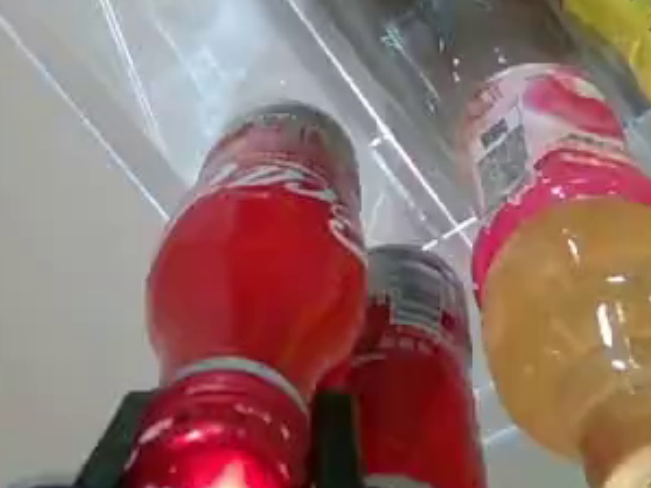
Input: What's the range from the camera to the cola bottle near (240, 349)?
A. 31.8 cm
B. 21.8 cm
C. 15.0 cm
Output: C
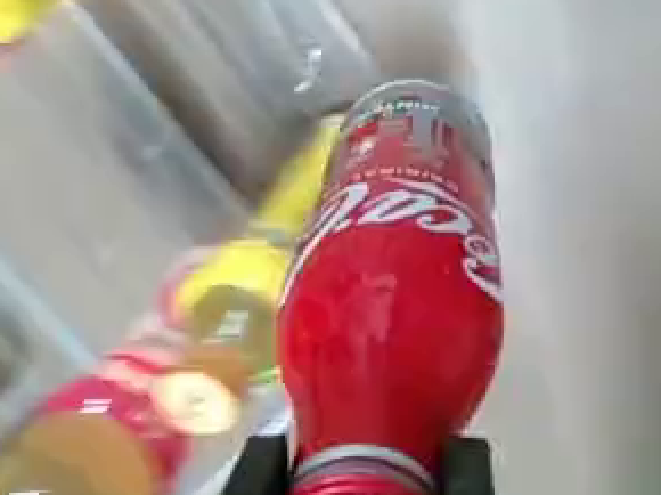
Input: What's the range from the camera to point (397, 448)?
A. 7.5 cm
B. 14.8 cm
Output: B
